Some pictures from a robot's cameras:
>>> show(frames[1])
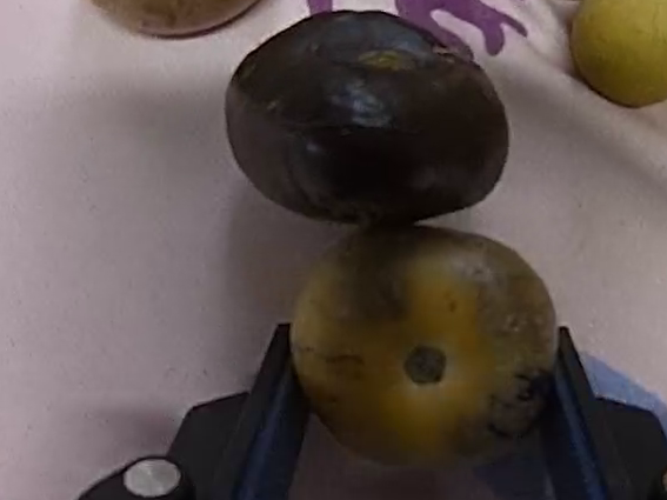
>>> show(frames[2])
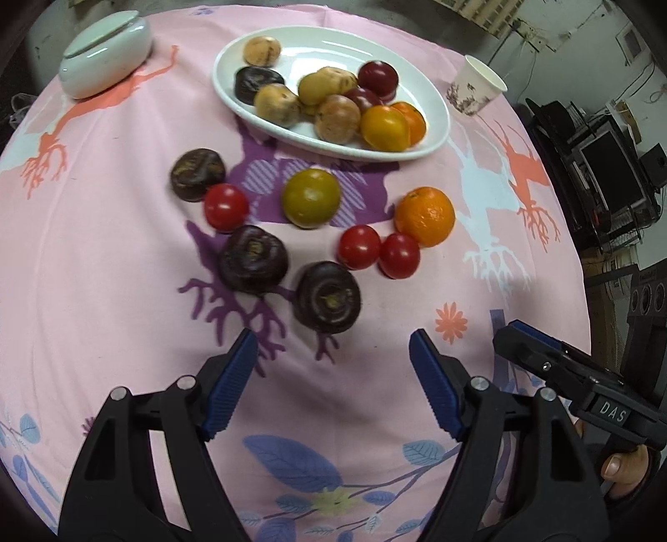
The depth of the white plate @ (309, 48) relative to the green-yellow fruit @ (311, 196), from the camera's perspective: farther.
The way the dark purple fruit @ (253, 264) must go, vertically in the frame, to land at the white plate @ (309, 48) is up.
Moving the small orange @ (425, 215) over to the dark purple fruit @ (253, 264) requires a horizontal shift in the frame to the left.
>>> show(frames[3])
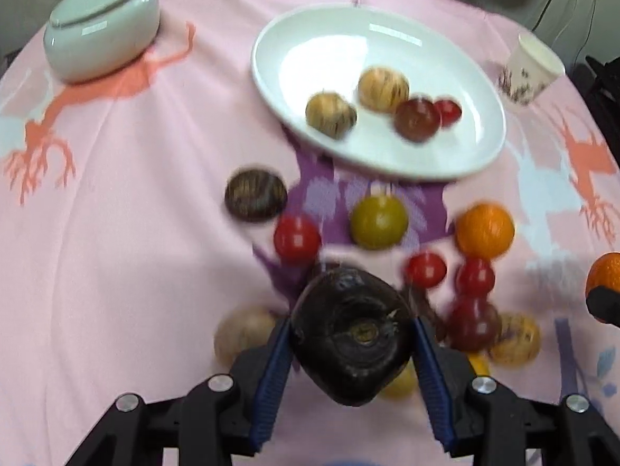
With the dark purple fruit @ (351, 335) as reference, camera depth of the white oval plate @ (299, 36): farther.
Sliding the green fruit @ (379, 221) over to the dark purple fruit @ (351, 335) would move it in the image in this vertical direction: down.
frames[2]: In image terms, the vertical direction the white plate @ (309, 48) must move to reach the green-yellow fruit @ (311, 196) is down.
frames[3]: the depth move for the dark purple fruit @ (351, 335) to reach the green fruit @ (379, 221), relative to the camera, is farther
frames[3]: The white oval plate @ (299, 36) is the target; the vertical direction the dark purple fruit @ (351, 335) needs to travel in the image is up.
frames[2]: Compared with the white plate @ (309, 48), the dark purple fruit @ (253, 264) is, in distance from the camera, closer.
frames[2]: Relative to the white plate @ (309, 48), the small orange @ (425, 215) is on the right in the image.
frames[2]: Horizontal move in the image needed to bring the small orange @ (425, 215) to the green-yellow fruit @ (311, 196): left.
